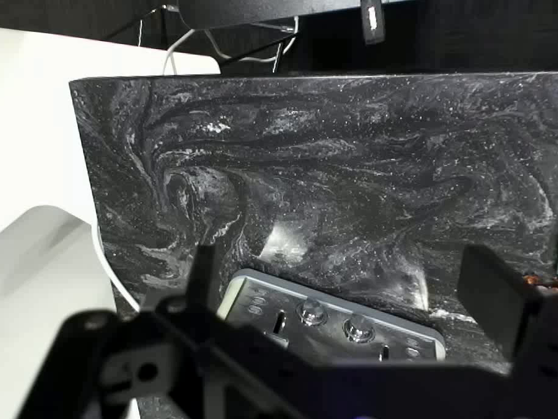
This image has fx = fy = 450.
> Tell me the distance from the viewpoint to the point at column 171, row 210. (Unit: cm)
58.7 cm from the camera.
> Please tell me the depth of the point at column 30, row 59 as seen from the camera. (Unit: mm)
878 mm from the camera.
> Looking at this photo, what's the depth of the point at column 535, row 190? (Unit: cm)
About 48.0 cm from the camera.
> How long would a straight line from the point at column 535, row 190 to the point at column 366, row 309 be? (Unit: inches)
Roughly 9.0 in in a straight line.
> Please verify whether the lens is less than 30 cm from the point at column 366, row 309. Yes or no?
No
